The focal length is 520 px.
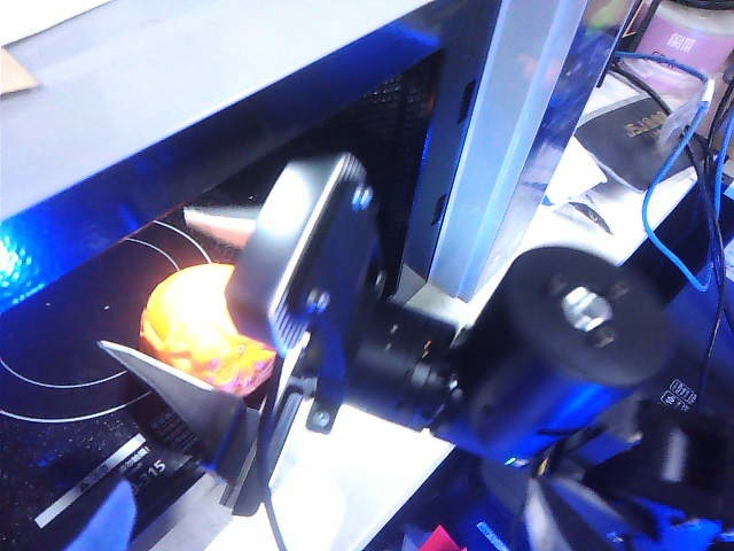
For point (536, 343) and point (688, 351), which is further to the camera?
point (688, 351)

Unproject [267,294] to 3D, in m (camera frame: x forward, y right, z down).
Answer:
(0.154, -0.032, 0.005)

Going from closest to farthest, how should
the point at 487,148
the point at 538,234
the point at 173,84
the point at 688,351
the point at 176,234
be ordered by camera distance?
the point at 173,84 < the point at 487,148 < the point at 176,234 < the point at 538,234 < the point at 688,351

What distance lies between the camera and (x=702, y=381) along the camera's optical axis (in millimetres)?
669

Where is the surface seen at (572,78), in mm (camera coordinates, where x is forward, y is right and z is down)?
(262, 98, -99)

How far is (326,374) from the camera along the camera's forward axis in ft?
0.738

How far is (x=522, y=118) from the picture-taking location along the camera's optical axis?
0.854 feet

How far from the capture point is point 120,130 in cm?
12.7

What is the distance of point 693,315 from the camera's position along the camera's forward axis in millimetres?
658

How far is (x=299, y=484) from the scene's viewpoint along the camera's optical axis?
338 millimetres

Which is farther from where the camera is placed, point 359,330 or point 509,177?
point 509,177

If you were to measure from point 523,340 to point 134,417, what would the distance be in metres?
0.235

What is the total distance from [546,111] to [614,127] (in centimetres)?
32.3

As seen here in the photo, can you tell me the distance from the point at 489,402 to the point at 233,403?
10.5 cm

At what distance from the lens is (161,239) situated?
1.260ft

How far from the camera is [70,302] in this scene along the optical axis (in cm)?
34.5

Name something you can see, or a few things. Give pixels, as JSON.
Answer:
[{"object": "fruit", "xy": [208, 327]}, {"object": "glass turntable", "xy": [69, 357]}]

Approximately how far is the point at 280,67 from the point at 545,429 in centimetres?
15.9
